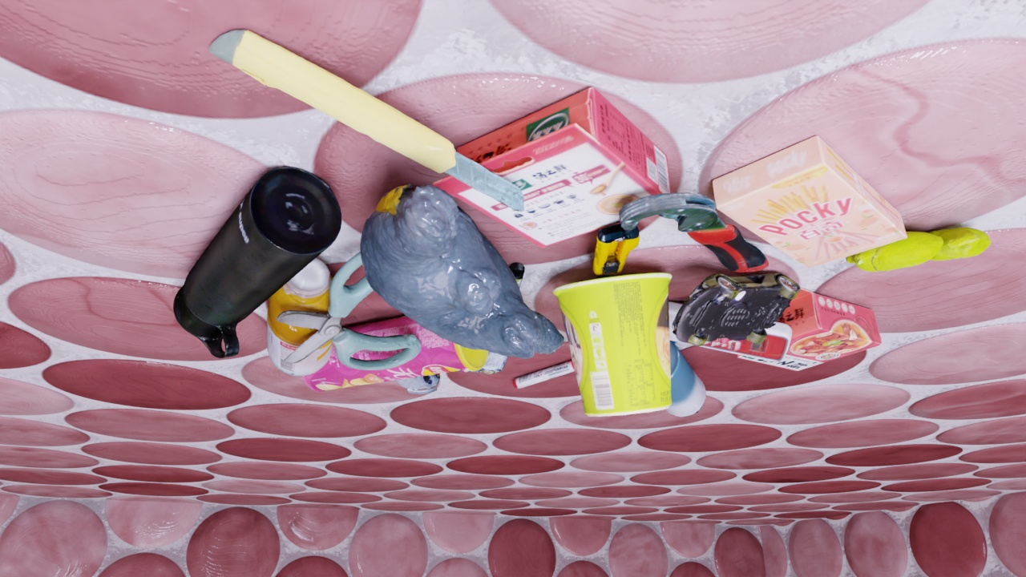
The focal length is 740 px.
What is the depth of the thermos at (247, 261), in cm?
61.2
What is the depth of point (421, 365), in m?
0.776
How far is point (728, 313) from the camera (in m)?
0.662
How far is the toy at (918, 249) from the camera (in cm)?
62.3
